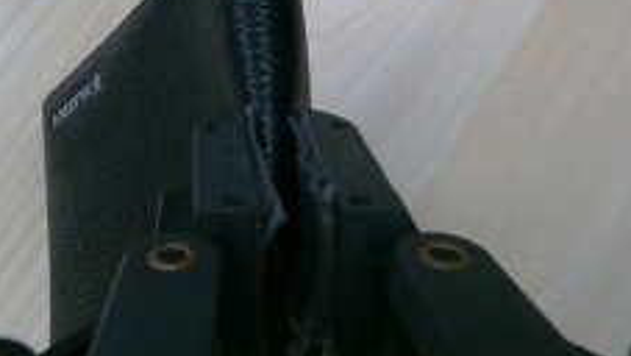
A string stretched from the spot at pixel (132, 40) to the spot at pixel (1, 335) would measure 0.12 metres.
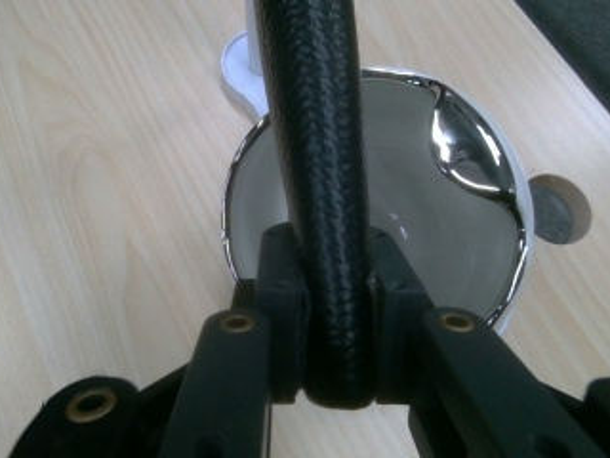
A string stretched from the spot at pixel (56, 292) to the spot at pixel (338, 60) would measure 0.23 metres.
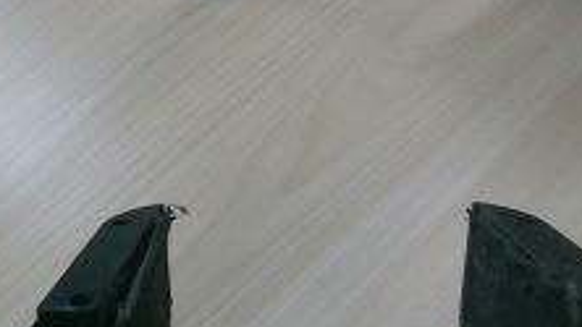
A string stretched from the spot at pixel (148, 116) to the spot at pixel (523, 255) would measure 0.21 metres.
